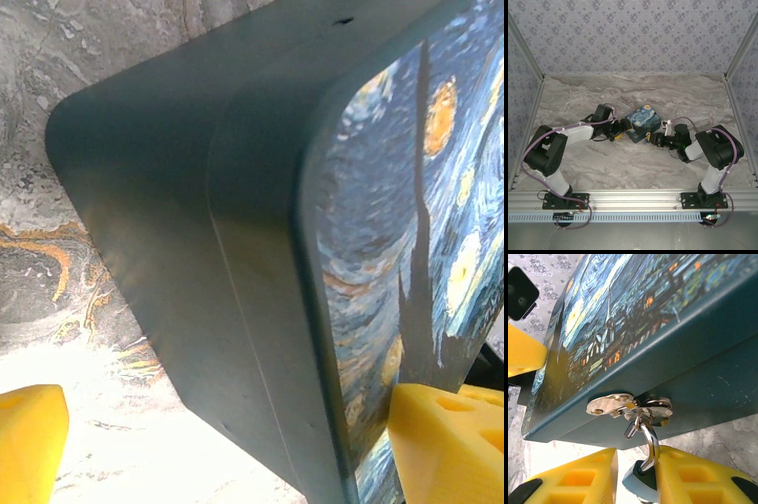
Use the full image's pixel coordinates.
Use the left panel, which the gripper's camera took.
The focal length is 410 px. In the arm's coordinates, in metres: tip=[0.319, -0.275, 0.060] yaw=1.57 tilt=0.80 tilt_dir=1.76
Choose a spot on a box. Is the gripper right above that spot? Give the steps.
Box: pixel (225, 263)
Where the gripper would land: (225, 407)
Error right in the image: about -0.010 m
Error up in the image: about 0.040 m
Image right, in the arm's axes = (cos(yaw), sin(yaw)) = (cos(1.57), sin(1.57)) = (0.001, 1.000)
Image up, in the arm's axes = (-sin(yaw), cos(yaw)) = (-1.000, 0.001)
Move = error right * image right + error up * image up = -0.010 * (0.001, 1.000) + 0.040 * (-1.000, 0.001) = (-0.040, -0.010) m
New position = tip + move = (0.319, -0.275) + (-0.040, -0.010) = (0.279, -0.285) m
Length of the move = sqrt((-0.040)^2 + (-0.010)^2) = 0.041 m
Lined up (within 0.02 m)? 0.041 >= 0.02, so no
